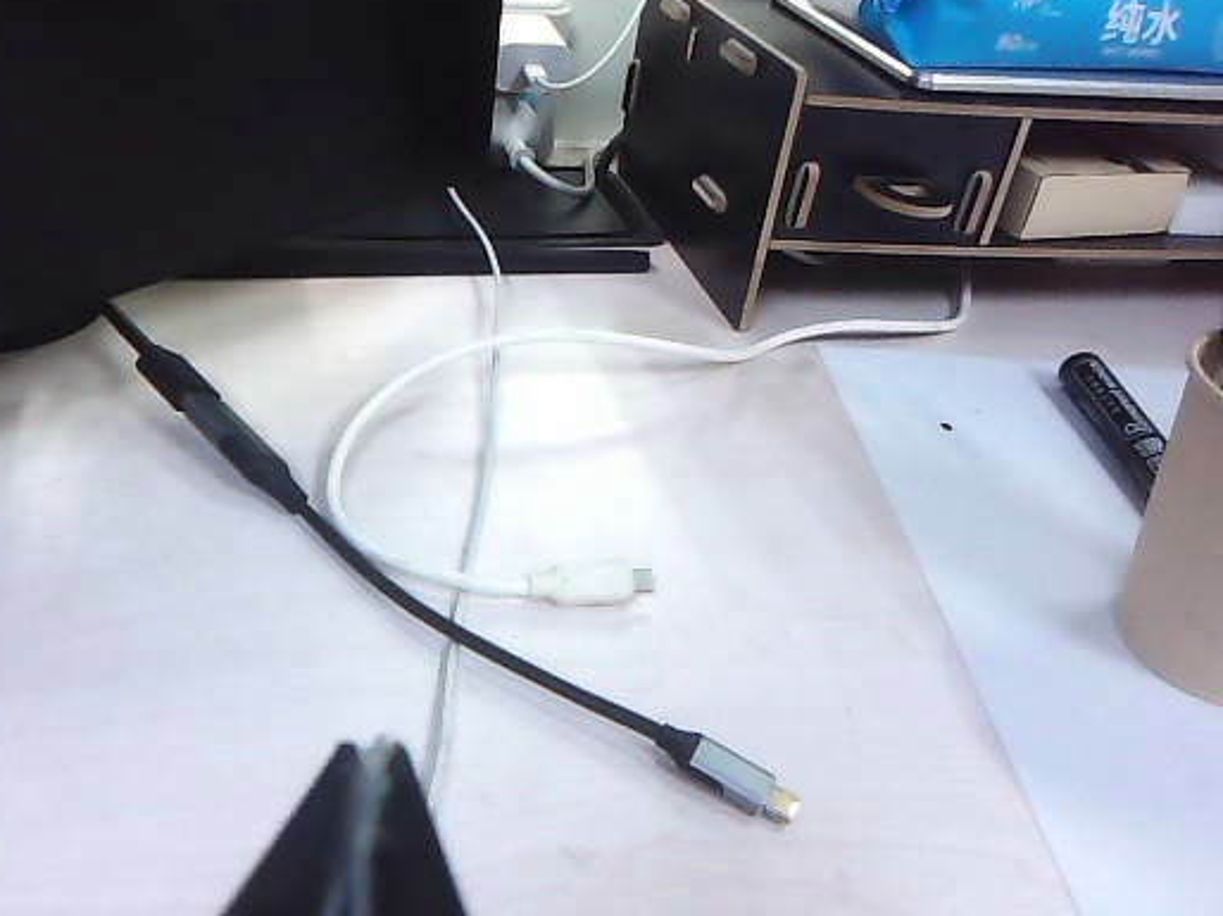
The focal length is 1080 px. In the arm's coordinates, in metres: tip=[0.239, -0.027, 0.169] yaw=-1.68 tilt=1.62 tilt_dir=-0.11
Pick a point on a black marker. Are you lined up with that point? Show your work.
Black marker: pixel (1098, 393)
Going straight down, the gripper lands: below the picture
Gap right in the picture ≈ 0.270 m
Gap up in the picture ≈ 0.325 m
Picture right, in the arm's axes = (cos(yaw), sin(yaw)) = (cos(-1.68), sin(-1.68)) = (-0.109, -0.994)
Picture up, in the arm's axes = (-sin(yaw), cos(yaw)) = (0.994, -0.109)
Move = gap right × picture right + gap up × picture up = 0.270 × (-0.109, -0.994) + 0.325 × (0.994, -0.109) = (0.294, -0.304) m
New position = tip + move = (0.239, -0.027) + (0.294, -0.304) = (0.533, -0.331) m
Distance to move = √(0.294² + (-0.304)²) = 0.423 m
Lined up (within 0.02 m)? 0.423 ≥ 0.02, so no
